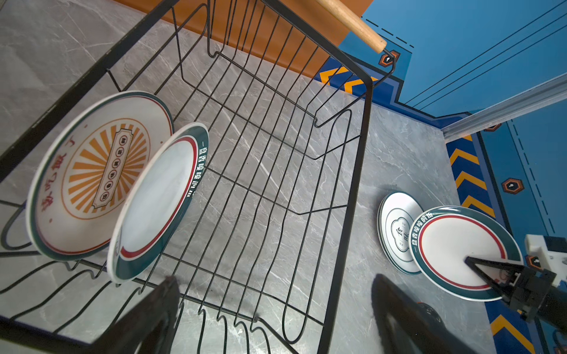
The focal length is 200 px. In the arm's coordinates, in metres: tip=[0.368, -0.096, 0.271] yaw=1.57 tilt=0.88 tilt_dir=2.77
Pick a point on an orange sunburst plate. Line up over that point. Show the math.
Orange sunburst plate: pixel (91, 175)
Spot straight below the gripper: (209, 260)
Error right in the picture ≈ -0.132 m
Error up in the picture ≈ 0.082 m
Picture right, in the arm's axes = (cos(yaw), sin(yaw)) = (cos(1.57), sin(1.57)) = (0.001, 1.000)
Picture up, in the arm's axes = (-sin(yaw), cos(yaw)) = (-1.000, 0.001)
Move = error right × picture right + error up × picture up = -0.132 × (0.001, 1.000) + 0.082 × (-1.000, 0.001) = (-0.082, -0.132) m
Target = tip + move = (0.368, -0.096) + (-0.082, -0.132) = (0.286, -0.228) m
Distance to move = √((-0.082)² + (-0.132)²) = 0.155 m
Lined up before moving (within 0.02 m)? 0.155 ≥ 0.02, so no
